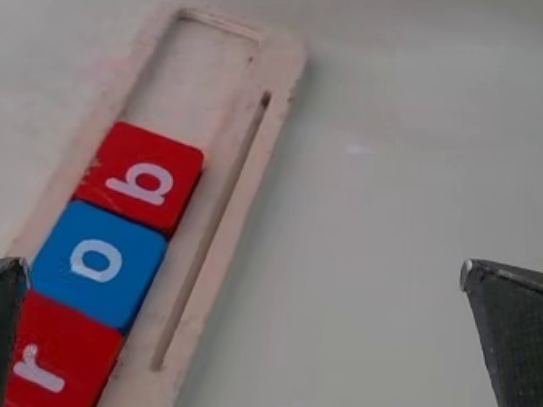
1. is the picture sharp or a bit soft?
it's a bit soft and blurry.
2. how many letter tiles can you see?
there are three letter tiles in view.
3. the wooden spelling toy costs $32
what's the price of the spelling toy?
the spelling toy costs $32.
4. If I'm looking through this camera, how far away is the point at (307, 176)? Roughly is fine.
Close to 0.22 meters.
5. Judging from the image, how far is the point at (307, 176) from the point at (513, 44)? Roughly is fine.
Best guess: 0.11 meters.
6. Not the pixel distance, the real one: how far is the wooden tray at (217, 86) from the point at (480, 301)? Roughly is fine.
Best guess: 0.15 meters.
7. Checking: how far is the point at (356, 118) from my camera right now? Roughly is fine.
About 0.23 meters.
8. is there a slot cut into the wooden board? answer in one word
yes
